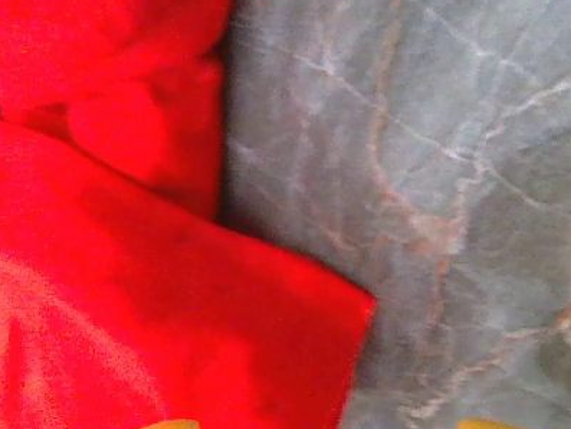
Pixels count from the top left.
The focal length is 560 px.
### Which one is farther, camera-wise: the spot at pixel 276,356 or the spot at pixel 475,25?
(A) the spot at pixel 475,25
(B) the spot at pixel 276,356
B

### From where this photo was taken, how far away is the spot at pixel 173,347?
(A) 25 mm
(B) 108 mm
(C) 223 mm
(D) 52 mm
B

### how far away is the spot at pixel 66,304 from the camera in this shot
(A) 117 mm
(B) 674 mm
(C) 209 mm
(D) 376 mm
A

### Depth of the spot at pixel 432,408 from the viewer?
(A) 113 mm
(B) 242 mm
A

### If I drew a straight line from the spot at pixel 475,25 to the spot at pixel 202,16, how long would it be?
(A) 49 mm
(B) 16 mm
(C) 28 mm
A

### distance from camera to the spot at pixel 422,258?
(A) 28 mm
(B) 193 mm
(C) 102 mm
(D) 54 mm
C

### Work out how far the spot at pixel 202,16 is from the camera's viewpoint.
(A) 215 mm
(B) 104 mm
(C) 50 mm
B

